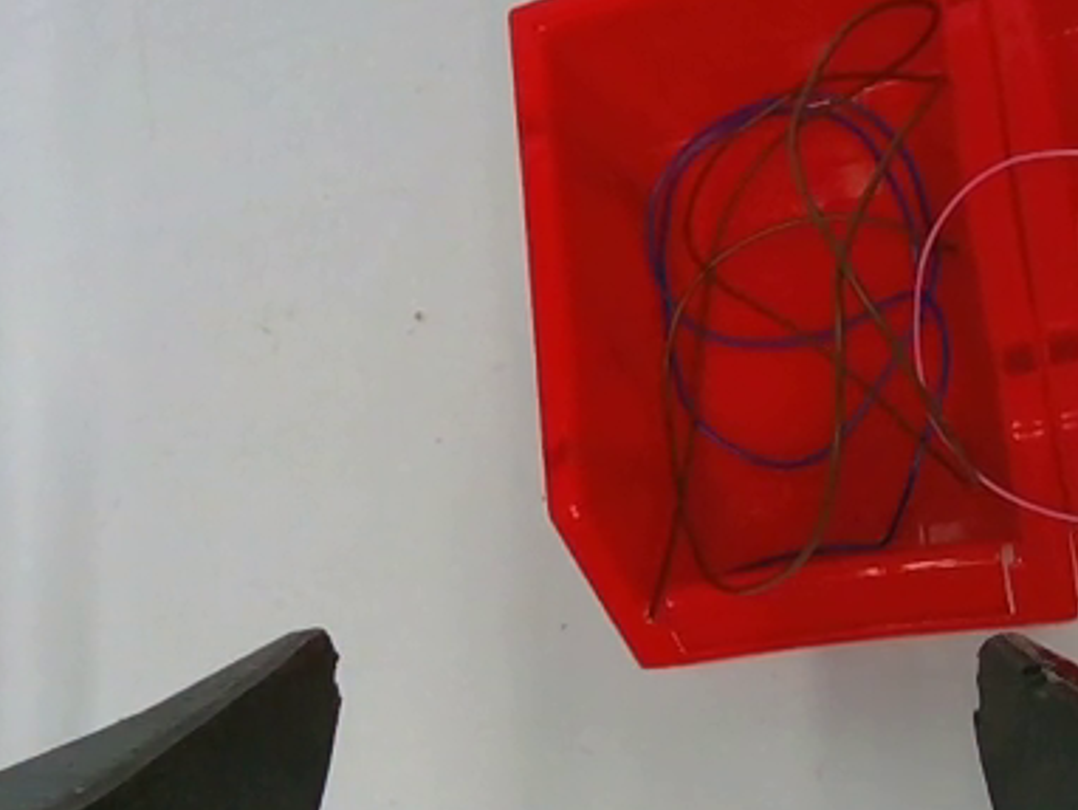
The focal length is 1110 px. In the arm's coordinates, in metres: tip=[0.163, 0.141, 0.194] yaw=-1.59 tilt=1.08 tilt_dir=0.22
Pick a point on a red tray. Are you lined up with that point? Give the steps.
Red tray: at (639, 55)
Spot straight below the gripper: (923, 682)
Offset right in the picture ≈ -0.057 m
Offset up in the picture ≈ 0.171 m
Picture right, in the arm's axes = (cos(yaw), sin(yaw)) = (cos(-1.59), sin(-1.59)) = (-0.019, -1.000)
Picture up, in the arm's axes = (-sin(yaw), cos(yaw)) = (1.000, -0.019)
Move = offset right * picture right + offset up * picture up = -0.057 * (-0.019, -1.000) + 0.171 * (1.000, -0.019) = (0.172, 0.054) m
Goal = tip + move = (0.163, 0.141) + (0.172, 0.054) = (0.335, 0.195) m
Length of the move = sqrt(0.172^2 + 0.054^2) = 0.180 m
Lined up (within 0.02 m)? 0.180 >= 0.02, so no
